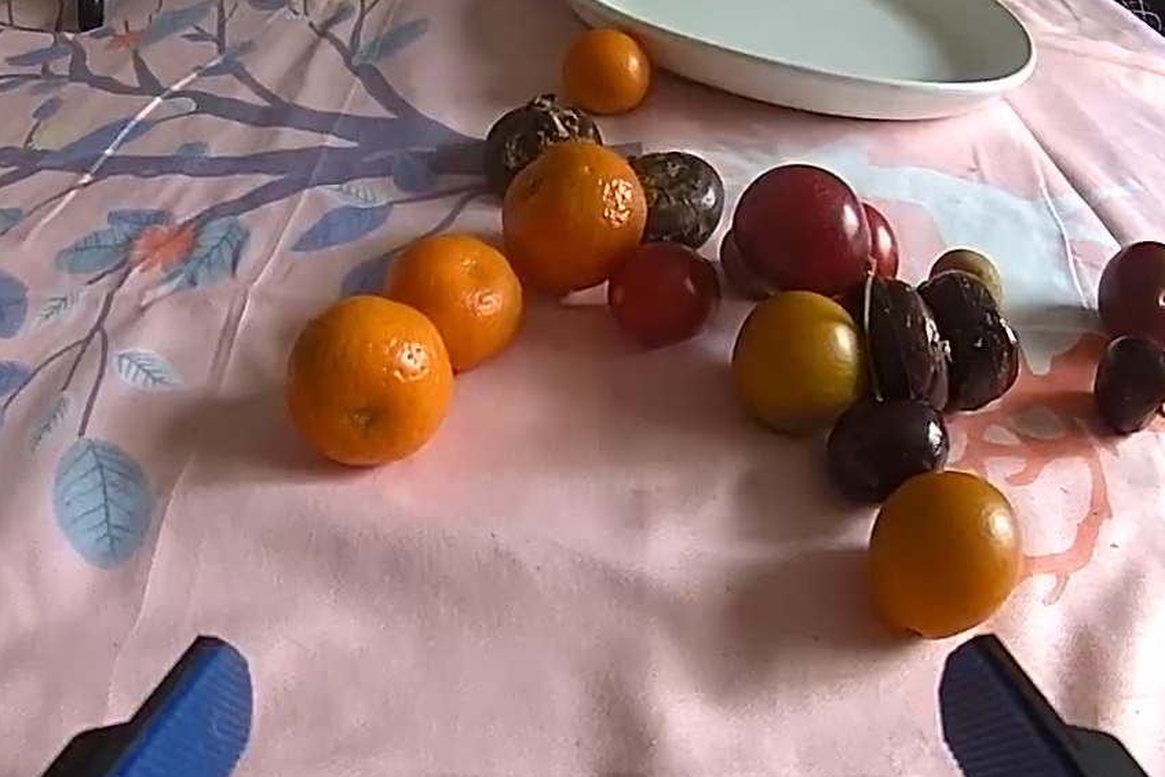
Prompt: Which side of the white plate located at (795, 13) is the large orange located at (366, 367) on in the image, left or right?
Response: Left.

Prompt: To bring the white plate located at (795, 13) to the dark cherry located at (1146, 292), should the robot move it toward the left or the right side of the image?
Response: Right.

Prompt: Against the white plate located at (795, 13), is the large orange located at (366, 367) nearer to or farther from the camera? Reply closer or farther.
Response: Closer.

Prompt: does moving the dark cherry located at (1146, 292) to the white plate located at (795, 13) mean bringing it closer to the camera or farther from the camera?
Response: Farther.

